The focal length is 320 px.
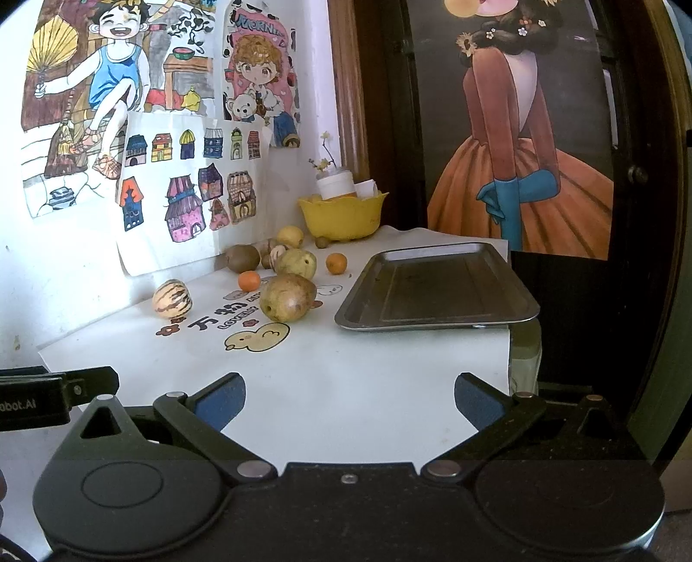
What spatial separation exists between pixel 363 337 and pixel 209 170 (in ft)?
1.417

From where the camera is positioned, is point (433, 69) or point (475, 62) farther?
point (433, 69)

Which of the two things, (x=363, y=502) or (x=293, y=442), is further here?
(x=293, y=442)

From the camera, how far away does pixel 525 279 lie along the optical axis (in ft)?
2.967

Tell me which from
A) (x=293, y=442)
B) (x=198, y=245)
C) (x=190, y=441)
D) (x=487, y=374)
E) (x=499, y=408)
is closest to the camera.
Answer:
(x=190, y=441)

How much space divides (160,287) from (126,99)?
0.311 meters

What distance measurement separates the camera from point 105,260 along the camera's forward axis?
0.373m

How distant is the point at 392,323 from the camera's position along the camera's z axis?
0.305 m

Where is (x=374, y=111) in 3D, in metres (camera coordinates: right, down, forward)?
(0.069, -0.528, 0.800)

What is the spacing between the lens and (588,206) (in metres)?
0.730

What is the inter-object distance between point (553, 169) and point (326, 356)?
0.877m

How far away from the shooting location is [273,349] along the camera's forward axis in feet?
0.977

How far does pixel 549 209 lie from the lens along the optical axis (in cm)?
79.6

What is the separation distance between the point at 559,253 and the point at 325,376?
0.893 metres

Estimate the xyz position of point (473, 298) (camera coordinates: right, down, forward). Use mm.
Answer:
(144, -1, 358)

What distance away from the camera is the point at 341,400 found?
0.222 meters

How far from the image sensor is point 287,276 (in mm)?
341

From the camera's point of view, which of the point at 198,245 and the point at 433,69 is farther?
the point at 433,69

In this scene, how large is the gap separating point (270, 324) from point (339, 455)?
206 mm

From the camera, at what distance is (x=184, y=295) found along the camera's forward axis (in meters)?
0.365

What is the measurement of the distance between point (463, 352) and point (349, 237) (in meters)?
0.490

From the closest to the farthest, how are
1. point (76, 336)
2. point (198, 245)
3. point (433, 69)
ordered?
point (76, 336) → point (198, 245) → point (433, 69)

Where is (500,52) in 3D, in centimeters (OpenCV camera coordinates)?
(44.4, -73.0, 66.6)
